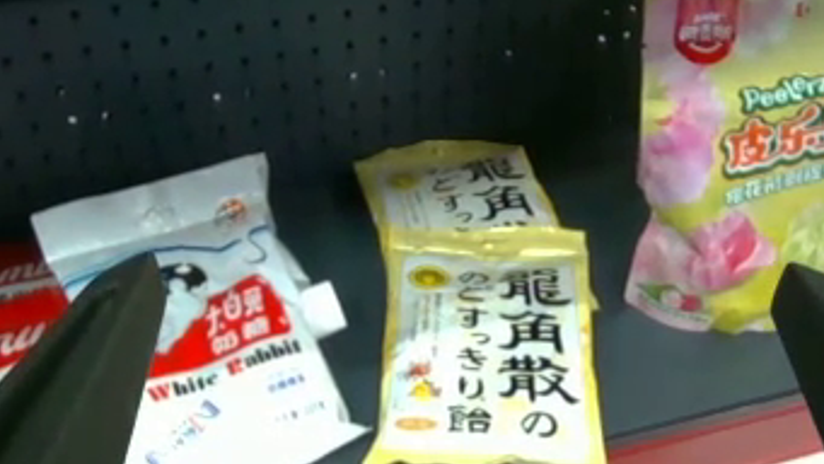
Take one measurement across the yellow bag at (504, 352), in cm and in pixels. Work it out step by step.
Actual size: about 12.2 cm
Opposite edges: (385, 352), (590, 352)
Size in pixels = 590 - 385 = 205 px
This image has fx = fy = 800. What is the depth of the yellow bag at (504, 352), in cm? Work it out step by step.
Depth = focal length * actual size / size in pixels = 800 * 12.2 / 205 = 47.6 cm
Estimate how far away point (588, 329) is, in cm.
48.5
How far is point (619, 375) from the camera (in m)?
0.494
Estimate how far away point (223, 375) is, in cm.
44.4
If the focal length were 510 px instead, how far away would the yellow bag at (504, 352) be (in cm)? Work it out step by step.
Depth = focal length * actual size / size in pixels = 510 * 12.2 / 205 = 30.4 cm
